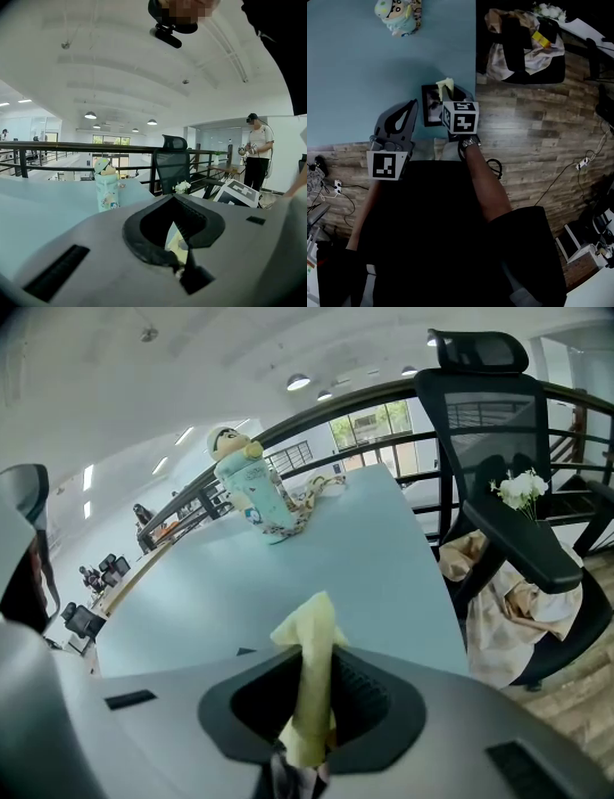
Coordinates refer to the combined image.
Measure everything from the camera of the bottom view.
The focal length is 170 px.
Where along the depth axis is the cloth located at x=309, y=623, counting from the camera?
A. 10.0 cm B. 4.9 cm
A

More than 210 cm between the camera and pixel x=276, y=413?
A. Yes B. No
A

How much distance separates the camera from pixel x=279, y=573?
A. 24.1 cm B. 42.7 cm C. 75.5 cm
A

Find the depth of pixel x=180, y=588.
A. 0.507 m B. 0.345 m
B

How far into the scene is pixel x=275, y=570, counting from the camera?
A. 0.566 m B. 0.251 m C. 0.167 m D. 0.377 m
B

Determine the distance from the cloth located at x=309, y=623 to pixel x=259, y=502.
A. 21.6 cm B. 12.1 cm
A

